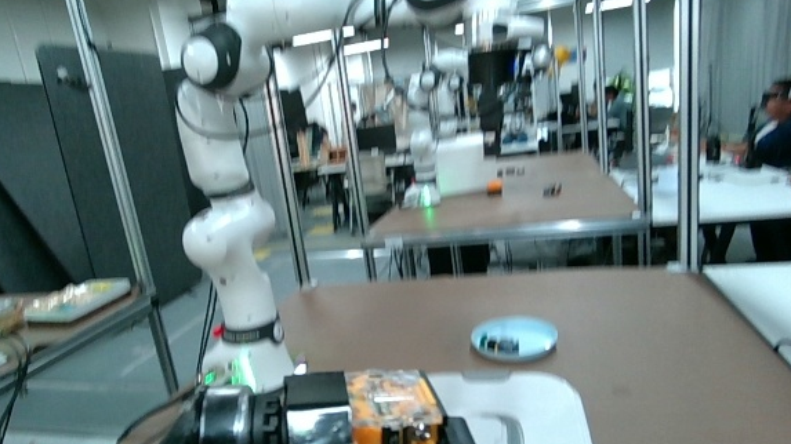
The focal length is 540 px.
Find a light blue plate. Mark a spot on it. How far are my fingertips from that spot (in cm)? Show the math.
Where the fingertips would meet: at (327, 440), depth ≈ 16.4 cm
Light blue plate: at (516, 337), depth ≈ 118.4 cm
Forward = object depth − fingertip depth = 118.4 − 16.4 = 102.0 cm
Right of the fingertips ≈ 35.4 cm
Down from the fingertips ≈ 14.2 cm
Distance = √(forward² + right² + down²) = √(102.0² + 35.4² + 14.2²) = 108.9 cm
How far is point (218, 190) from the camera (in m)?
1.04
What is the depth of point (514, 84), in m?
0.80
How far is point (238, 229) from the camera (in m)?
1.04
